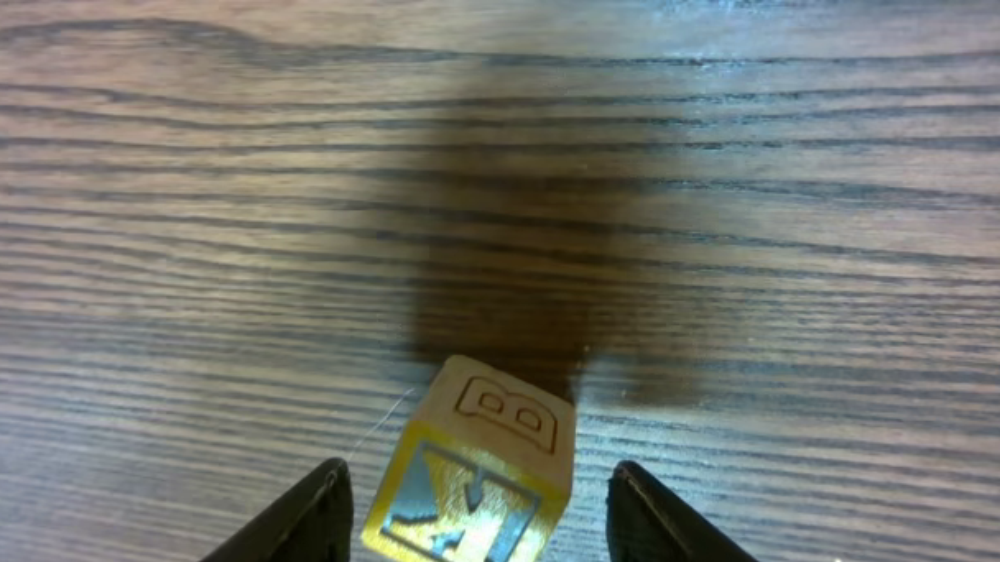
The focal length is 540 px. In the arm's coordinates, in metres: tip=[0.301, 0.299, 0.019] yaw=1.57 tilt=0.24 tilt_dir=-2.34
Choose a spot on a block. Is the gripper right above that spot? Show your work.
Block: pixel (472, 495)
Where the gripper would land: (475, 489)
Error right in the picture ≈ 0.001 m
Error up in the picture ≈ 0.003 m
Picture right, in the arm's axes = (cos(yaw), sin(yaw)) = (cos(1.57), sin(1.57)) = (0.001, 1.000)
Picture up, in the arm's axes = (-sin(yaw), cos(yaw)) = (-1.000, 0.001)
Move = error right · picture right + error up · picture up = 0.001 · (0.001, 1.000) + 0.003 · (-1.000, 0.001) = (-0.003, 0.001) m
Target = tip + move = (0.301, 0.299) + (-0.003, 0.001) = (0.298, 0.300) m
Distance to move = √((-0.003)² + 0.001²) = 0.003 m
Lined up (within 0.02 m)? 0.003 < 0.02, so yes
